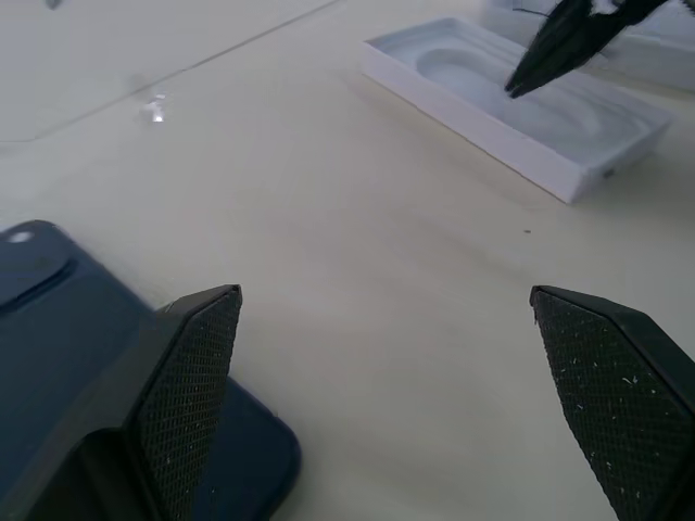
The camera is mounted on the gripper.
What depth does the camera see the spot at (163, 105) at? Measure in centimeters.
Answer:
27.7 centimeters.
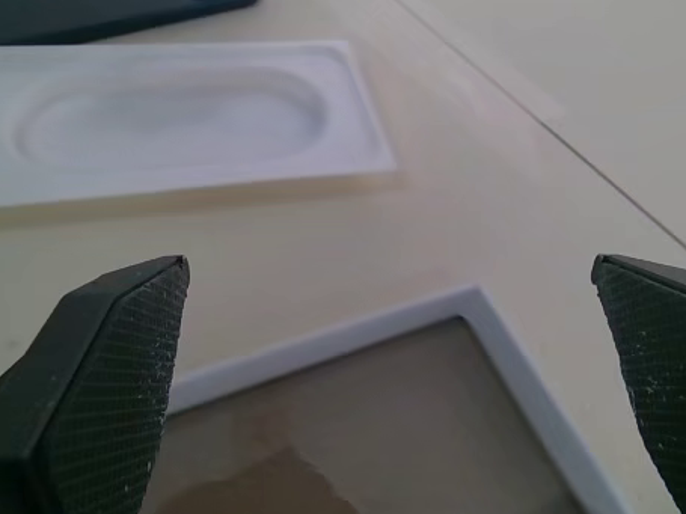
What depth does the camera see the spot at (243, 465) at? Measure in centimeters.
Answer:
17.7 centimeters.
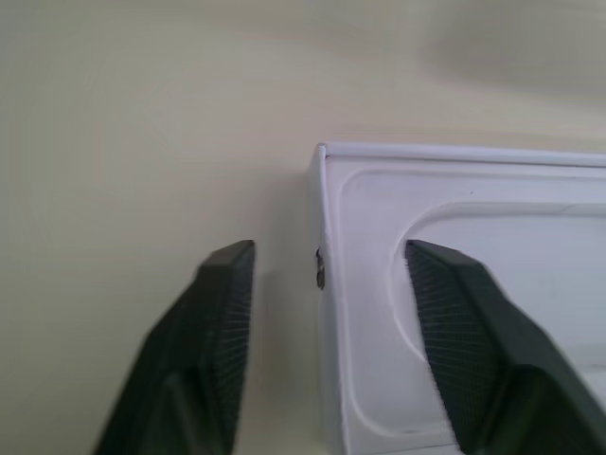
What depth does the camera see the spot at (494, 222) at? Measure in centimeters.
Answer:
13.1 centimeters.
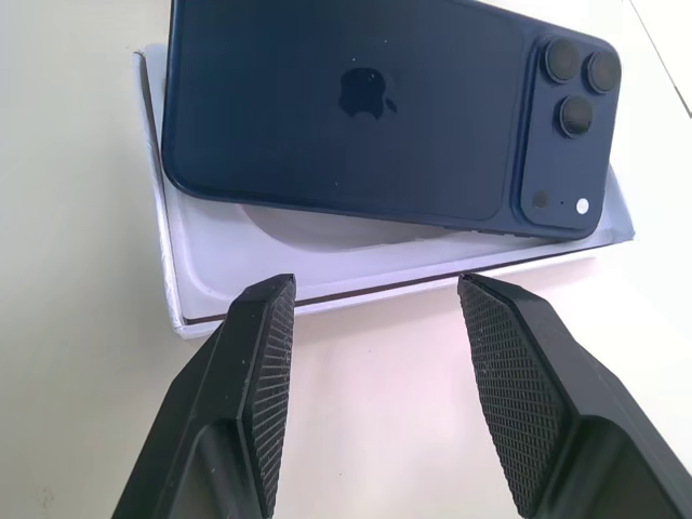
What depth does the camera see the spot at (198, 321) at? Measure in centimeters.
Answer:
12.6 centimeters.
